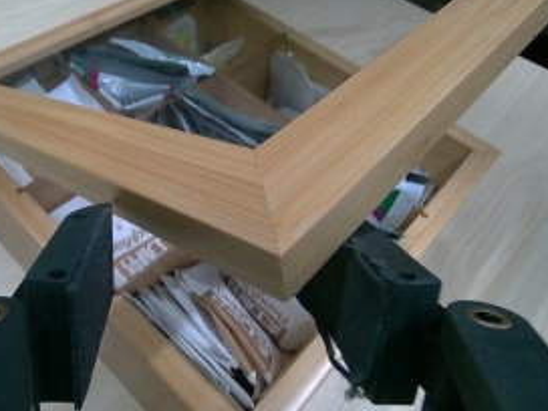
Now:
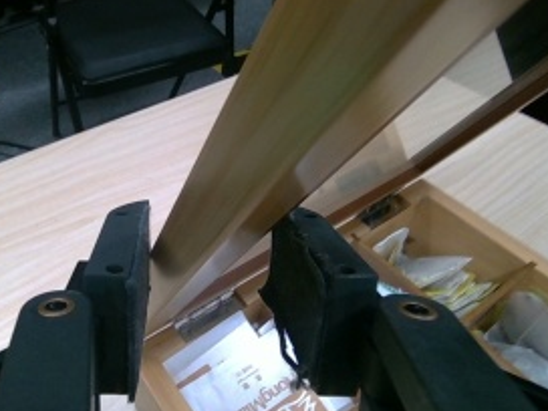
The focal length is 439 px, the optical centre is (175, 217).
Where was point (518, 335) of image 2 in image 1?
[281, 98]
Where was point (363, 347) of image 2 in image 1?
on the gripper
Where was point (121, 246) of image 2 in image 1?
on the gripper
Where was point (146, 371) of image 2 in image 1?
out of view
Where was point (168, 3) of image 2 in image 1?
out of view
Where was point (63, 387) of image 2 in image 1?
on the gripper
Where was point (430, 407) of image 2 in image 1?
on the gripper
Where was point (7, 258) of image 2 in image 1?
out of view
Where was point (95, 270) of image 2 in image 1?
on the gripper
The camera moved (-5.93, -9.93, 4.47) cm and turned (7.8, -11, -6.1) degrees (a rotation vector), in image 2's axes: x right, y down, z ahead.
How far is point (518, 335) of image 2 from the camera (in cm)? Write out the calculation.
Match in image 1: (281, 98)
Lens distortion: small
Corrected for the turn = (281, 98) rotated by (-7.8, 11, 6.1) degrees = (381, 171)
Disparity in y = 171 - 335 = -164 px
Pixels from centre = 171 - 217 = -46 px
Depth = (focal length × move down - pixels from centre × move ahead) / disparity = (439 × (-9.93) - (-46) × 4.47) / (-164) = (-4359.27 - (-205.62)) / (-164) = -4153.65 / (-164) = 25.3 cm
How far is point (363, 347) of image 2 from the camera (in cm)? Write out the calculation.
Match in image 1: it moves with the camera, so can't triangulate
Depth by eye ≈ 7.7 cm
